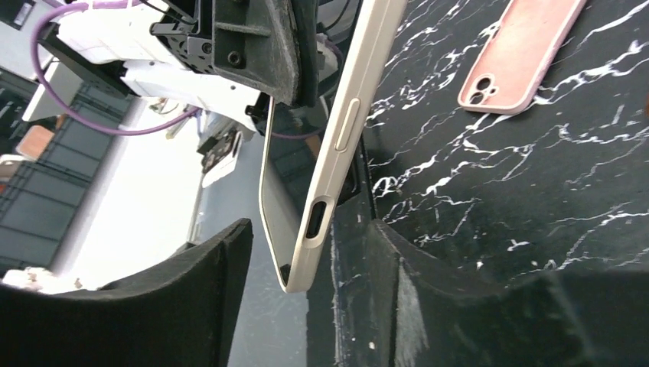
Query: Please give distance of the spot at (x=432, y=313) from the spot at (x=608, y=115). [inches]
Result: Approx. 11.7 in.
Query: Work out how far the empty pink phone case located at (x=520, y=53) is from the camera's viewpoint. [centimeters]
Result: Approx. 33.9 cm.
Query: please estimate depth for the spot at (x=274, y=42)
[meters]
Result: Approx. 0.133 m.
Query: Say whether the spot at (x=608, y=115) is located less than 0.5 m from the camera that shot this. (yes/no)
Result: Yes.
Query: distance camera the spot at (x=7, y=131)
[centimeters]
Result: Approx. 240.2 cm.
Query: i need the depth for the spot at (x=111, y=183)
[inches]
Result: Approx. 84.1 in.
